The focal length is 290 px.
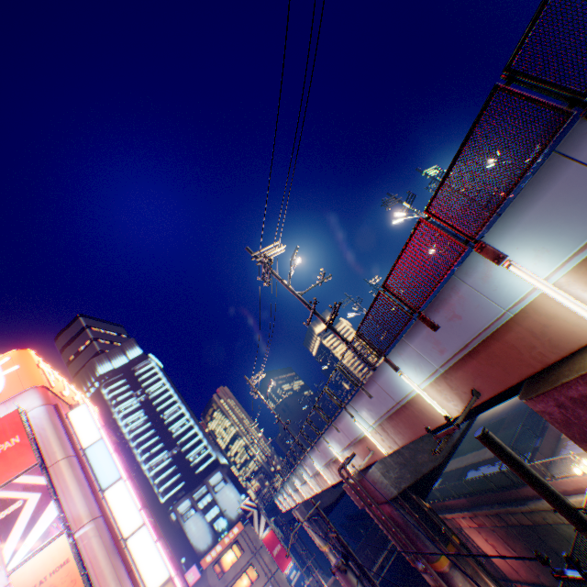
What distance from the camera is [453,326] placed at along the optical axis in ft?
23.9

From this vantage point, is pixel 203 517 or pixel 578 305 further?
pixel 203 517

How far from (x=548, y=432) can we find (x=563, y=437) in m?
0.86

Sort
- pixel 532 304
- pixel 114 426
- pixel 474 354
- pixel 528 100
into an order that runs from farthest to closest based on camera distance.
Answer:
pixel 114 426
pixel 474 354
pixel 532 304
pixel 528 100

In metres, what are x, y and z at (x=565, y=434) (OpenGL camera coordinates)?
(5.26, -2.72, -5.68)

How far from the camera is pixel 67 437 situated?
2097 centimetres

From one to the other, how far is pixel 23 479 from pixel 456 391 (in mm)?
24771

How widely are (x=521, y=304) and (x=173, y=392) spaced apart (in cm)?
8132

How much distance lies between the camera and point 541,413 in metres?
5.80

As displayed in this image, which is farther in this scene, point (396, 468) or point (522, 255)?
point (396, 468)

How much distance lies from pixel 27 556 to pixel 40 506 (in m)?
2.22

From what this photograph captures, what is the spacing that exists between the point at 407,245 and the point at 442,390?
4.57 m

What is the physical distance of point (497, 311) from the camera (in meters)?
6.28

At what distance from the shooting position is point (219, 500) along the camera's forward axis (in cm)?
6225

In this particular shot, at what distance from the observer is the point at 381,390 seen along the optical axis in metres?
10.8

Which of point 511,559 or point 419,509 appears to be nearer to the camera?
point 419,509

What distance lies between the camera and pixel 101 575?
1650cm

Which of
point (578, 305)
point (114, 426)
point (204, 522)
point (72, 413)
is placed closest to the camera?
point (578, 305)

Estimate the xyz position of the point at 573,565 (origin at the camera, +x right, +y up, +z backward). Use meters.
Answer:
(3.51, -3.40, -3.67)

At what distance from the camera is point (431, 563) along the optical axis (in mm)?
12773

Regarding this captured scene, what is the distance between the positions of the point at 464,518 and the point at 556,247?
3012cm

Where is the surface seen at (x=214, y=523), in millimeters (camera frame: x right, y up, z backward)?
(-16151, -46773, -59750)

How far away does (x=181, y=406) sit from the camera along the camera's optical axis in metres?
72.9
